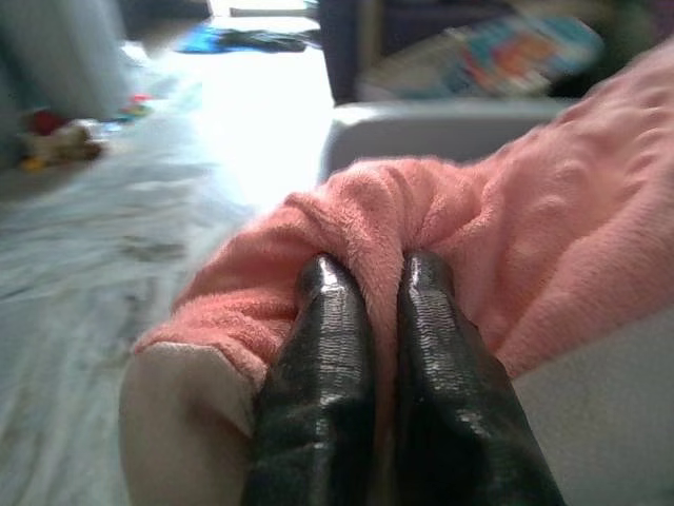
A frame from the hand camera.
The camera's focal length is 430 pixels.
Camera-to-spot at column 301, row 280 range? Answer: approximately 8.9 cm
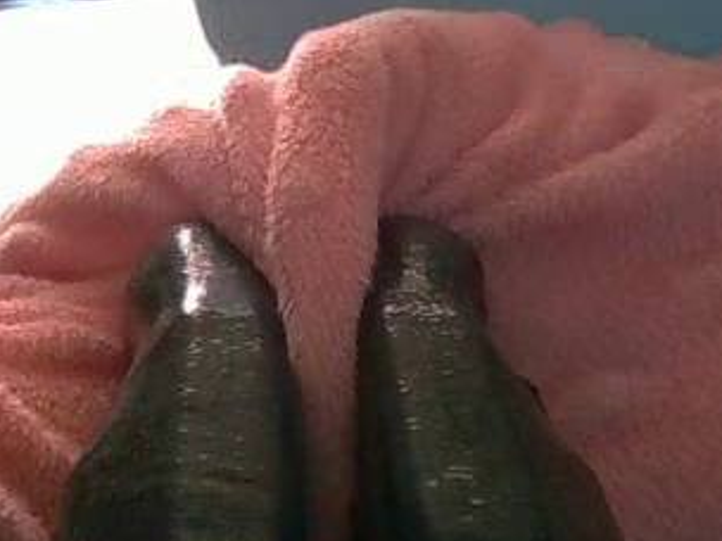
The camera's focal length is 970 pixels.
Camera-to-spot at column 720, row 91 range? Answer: approximately 12.1 cm
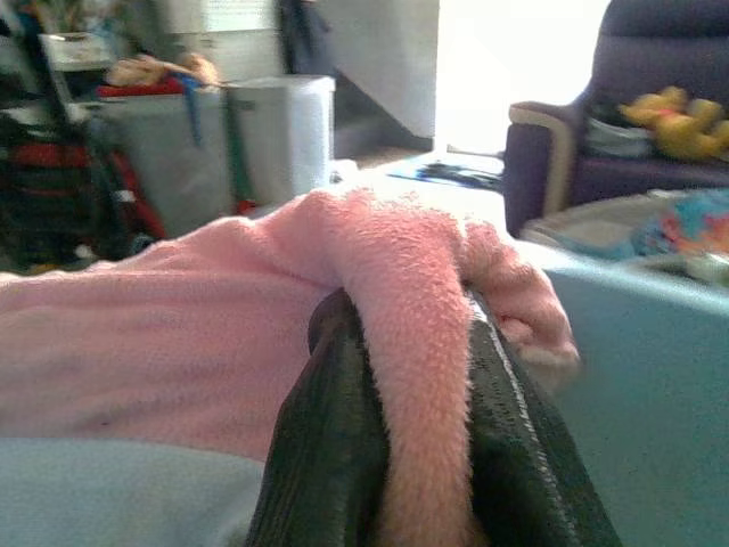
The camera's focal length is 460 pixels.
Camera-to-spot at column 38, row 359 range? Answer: approximately 11.1 cm
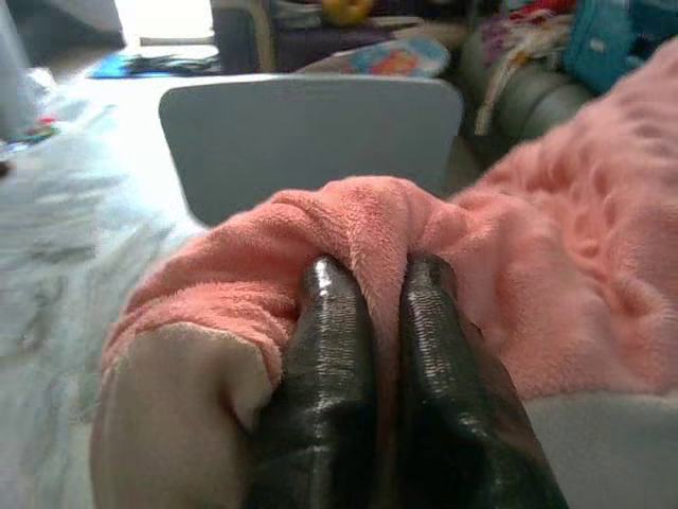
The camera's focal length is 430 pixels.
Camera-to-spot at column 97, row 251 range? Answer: approximately 121.5 cm
